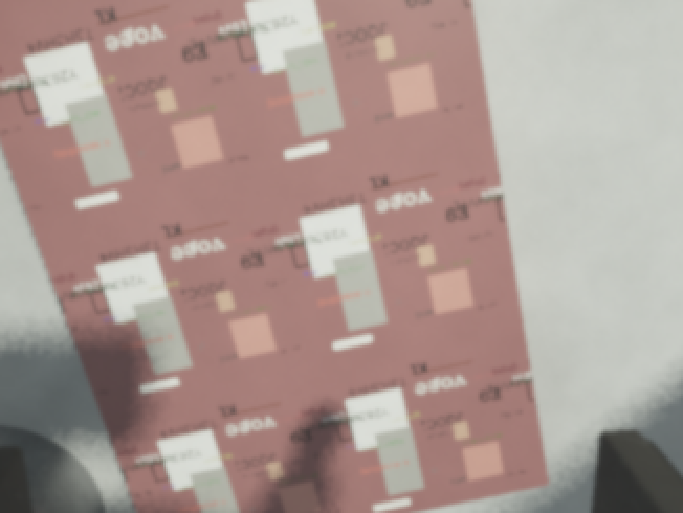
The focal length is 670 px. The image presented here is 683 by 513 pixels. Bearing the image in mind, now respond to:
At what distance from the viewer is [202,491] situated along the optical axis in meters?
0.27

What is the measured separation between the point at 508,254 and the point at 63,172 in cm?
15.6

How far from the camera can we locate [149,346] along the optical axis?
244mm

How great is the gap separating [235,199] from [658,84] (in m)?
0.16

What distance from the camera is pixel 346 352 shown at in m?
0.25

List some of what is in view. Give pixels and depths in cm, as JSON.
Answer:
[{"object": "book", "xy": [269, 199], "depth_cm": 22.8}]

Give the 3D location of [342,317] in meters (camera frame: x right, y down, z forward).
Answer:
(0.000, 0.022, 0.245)

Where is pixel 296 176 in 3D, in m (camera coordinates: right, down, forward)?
(-0.015, -0.027, 0.226)

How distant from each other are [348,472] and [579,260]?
0.12 meters

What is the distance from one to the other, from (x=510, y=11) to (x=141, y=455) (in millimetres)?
214

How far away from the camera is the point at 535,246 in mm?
268

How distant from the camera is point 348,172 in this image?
0.23 metres

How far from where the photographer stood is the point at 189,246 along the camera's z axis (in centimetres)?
23.2

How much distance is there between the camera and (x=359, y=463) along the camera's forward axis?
0.874 ft

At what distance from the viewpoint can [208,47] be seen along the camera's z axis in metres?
0.21
